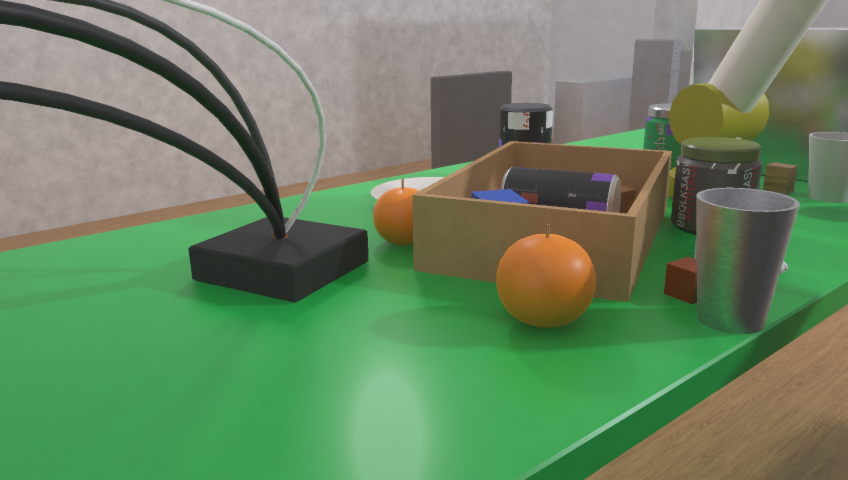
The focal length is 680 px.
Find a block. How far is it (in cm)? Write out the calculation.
Pixel: (682, 280)
Endpoints: (680, 259), (680, 299)
Size in pixels = 299 - 259 = 40 px
True size ~ 3.4 cm
Distance from the camera = focal length * true size / size in pixels = 680 * 3.4 / 40 = 57.8 cm
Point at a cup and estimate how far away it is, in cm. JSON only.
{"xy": [828, 167], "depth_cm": 84.8}
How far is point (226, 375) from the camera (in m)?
0.468
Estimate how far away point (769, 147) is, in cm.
98.1
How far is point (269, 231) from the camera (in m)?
0.666
